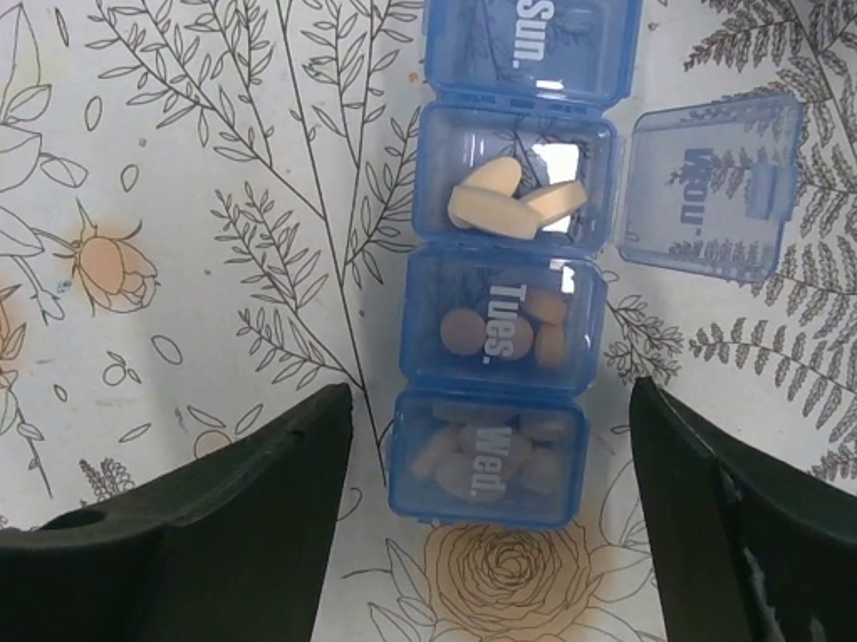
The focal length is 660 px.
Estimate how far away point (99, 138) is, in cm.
14.4
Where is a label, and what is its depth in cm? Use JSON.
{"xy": [535, 14], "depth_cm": 12.2}
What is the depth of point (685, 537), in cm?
10.7
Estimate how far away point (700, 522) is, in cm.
9.9
